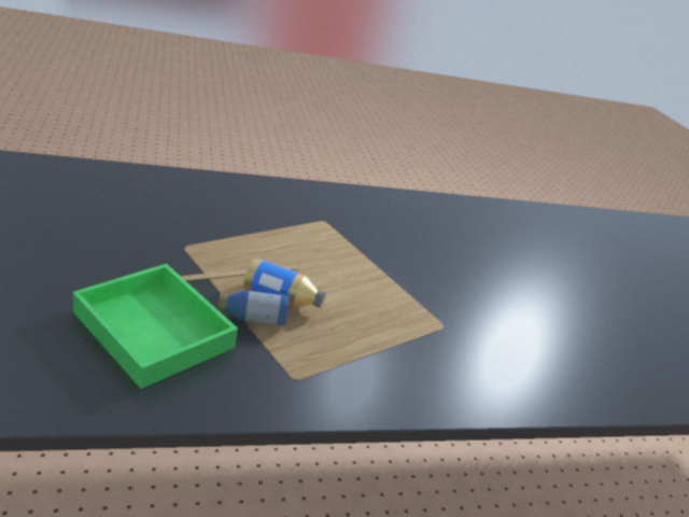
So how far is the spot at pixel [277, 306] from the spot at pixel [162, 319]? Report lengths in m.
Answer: 0.19
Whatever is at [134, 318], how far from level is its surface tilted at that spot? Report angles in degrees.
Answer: 0
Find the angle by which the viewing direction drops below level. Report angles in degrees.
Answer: 32
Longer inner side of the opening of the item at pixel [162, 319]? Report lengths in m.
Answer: 0.19
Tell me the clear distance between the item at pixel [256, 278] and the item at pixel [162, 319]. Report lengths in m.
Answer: 0.09
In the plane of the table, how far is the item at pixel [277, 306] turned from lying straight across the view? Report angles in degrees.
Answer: 3
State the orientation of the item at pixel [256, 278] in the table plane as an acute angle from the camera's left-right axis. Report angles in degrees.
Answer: 18
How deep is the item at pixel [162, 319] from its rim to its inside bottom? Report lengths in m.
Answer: 0.03
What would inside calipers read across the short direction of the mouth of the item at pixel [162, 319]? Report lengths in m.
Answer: 0.15
